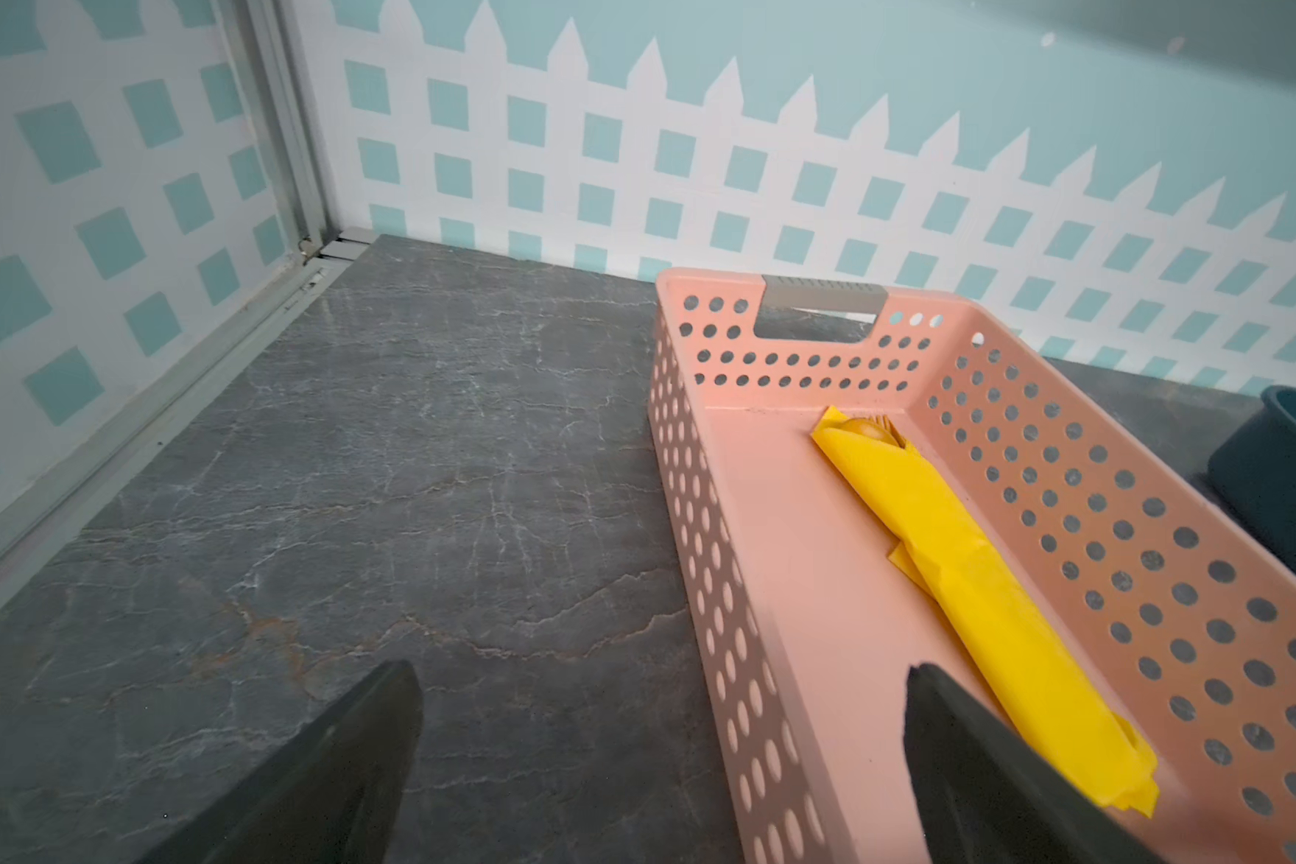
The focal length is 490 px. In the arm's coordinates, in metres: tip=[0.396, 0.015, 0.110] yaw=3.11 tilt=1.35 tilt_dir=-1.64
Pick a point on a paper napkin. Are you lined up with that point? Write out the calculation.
Paper napkin: pixel (975, 589)
Where the gripper would land if lowered straight down: (597, 836)
Error right in the picture ≈ 0.161 m
Error up in the picture ≈ 0.083 m
Picture right, in the arm's axes = (cos(yaw), sin(yaw)) = (cos(3.11), sin(3.11)) = (-1.000, 0.032)
Picture up, in the arm's axes = (-sin(yaw), cos(yaw)) = (-0.032, -1.000)
Move = error right · picture right + error up · picture up = 0.161 · (-1.000, 0.032) + 0.083 · (-0.032, -1.000) = (-0.164, -0.078) m
Goal = tip + move = (0.396, 0.015) + (-0.164, -0.078) = (0.232, -0.063) m
Length of the move = √((-0.164)² + (-0.078)²) = 0.182 m
Lined up (within 0.02 m)? 0.182 ≥ 0.02, so no
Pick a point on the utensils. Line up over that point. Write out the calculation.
Utensils: pixel (872, 429)
Where the gripper would land if lowered straight down: (597, 836)
Error right in the picture ≈ 0.145 m
Error up in the picture ≈ 0.179 m
Picture right, in the arm's axes = (cos(yaw), sin(yaw)) = (cos(3.11), sin(3.11)) = (-1.000, 0.032)
Picture up, in the arm's axes = (-sin(yaw), cos(yaw)) = (-0.032, -1.000)
Move = error right · picture right + error up · picture up = 0.145 · (-1.000, 0.032) + 0.179 · (-0.032, -1.000) = (-0.151, -0.174) m
Goal = tip + move = (0.396, 0.015) + (-0.151, -0.174) = (0.245, -0.159) m
Length of the move = √((-0.151)² + (-0.174)²) = 0.230 m
Lined up before moving (within 0.02 m)? 0.230 ≥ 0.02, so no
